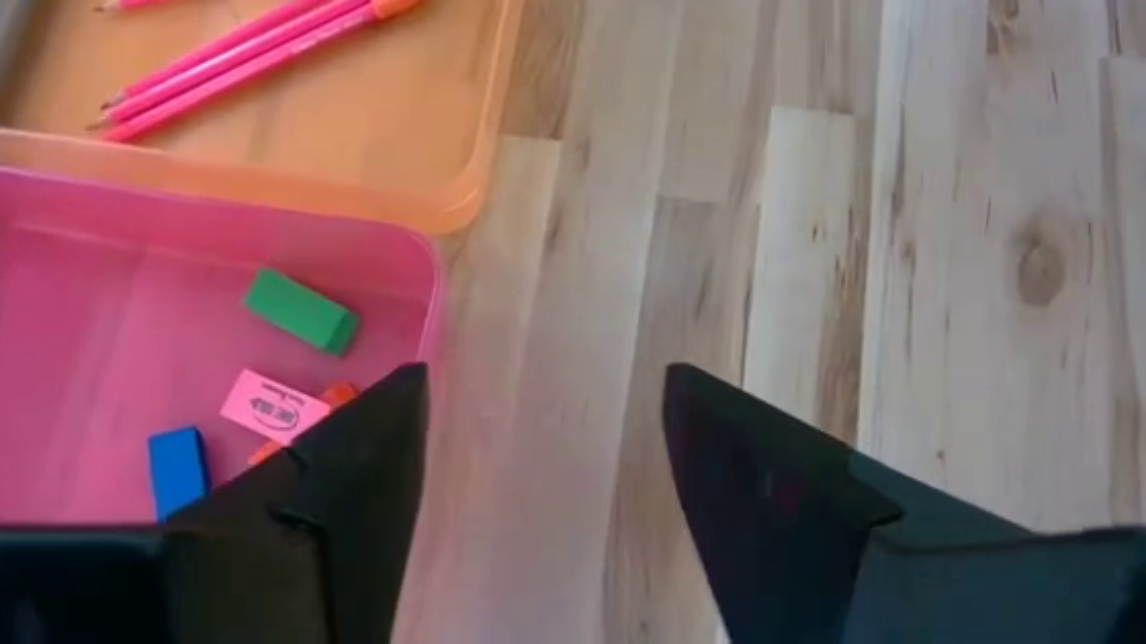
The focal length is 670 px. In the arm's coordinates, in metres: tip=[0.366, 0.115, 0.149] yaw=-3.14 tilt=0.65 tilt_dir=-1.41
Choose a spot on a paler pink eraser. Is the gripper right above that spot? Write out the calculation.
Paler pink eraser: at (269, 407)
Spot straight below the gripper: (573, 448)
Error right in the picture ≈ -0.119 m
Error up in the picture ≈ 0.015 m
Picture right, in the arm's axes = (cos(yaw), sin(yaw)) = (cos(-3.14), sin(-3.14)) = (-1.000, -0.002)
Picture up, in the arm's axes = (-sin(yaw), cos(yaw)) = (0.002, -1.000)
Move = error right × picture right + error up × picture up = -0.119 × (-1.000, -0.002) + 0.015 × (0.002, -1.000) = (0.119, -0.015) m
Target = tip + move = (0.366, 0.115) + (0.119, -0.015) = (0.485, 0.100) m
Length of the move = √(0.119² + (-0.015)²) = 0.120 m
Lined up (within 0.02 m)? 0.120 ≥ 0.02, so no
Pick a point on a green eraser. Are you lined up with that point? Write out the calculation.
Green eraser: at (281, 299)
Spot straight below the gripper: (573, 448)
Error right in the picture ≈ -0.120 m
Error up in the picture ≈ 0.061 m
Picture right, in the arm's axes = (cos(yaw), sin(yaw)) = (cos(-3.14), sin(-3.14)) = (-1.000, -0.002)
Picture up, in the arm's axes = (-sin(yaw), cos(yaw)) = (0.002, -1.000)
Move = error right × picture right + error up × picture up = -0.120 × (-1.000, -0.002) + 0.061 × (0.002, -1.000) = (0.120, -0.061) m
Target = tip + move = (0.366, 0.115) + (0.120, -0.061) = (0.486, 0.054) m
Length of the move = √(0.120² + (-0.061)²) = 0.135 m
Lined up (within 0.02 m)? 0.135 ≥ 0.02, so no
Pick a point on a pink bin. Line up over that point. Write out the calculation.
Pink bin: at (50, 334)
Spot straight below the gripper: (573, 448)
Error right in the picture ≈ -0.230 m
Error up in the picture ≈ 0.050 m
Picture right, in the arm's axes = (cos(yaw), sin(yaw)) = (cos(-3.14), sin(-3.14)) = (-1.000, -0.002)
Picture up, in the arm's axes = (-sin(yaw), cos(yaw)) = (0.002, -1.000)
Move = error right × picture right + error up × picture up = -0.230 × (-1.000, -0.002) + 0.050 × (0.002, -1.000) = (0.230, -0.050) m
Target = tip + move = (0.366, 0.115) + (0.230, -0.050) = (0.596, 0.065) m
Length of the move = √(0.230² + (-0.050)²) = 0.235 m
Lined up before moving (within 0.02 m)? 0.235 ≥ 0.02, so no
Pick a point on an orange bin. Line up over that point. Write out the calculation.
Orange bin: at (355, 135)
Spot straight below the gripper: (573, 448)
Error right in the picture ≈ -0.094 m
Error up in the picture ≈ 0.139 m
Picture right, in the arm's axes = (cos(yaw), sin(yaw)) = (cos(-3.14), sin(-3.14)) = (-1.000, -0.002)
Picture up, in the arm's axes = (-sin(yaw), cos(yaw)) = (0.002, -1.000)
Move = error right × picture right + error up × picture up = -0.094 × (-1.000, -0.002) + 0.139 × (0.002, -1.000) = (0.094, -0.139) m
Target = tip + move = (0.366, 0.115) + (0.094, -0.139) = (0.460, -0.024) m
Length of the move = √(0.094² + (-0.139)²) = 0.168 m
Lined up before moving (within 0.02 m)? 0.168 ≥ 0.02, so no
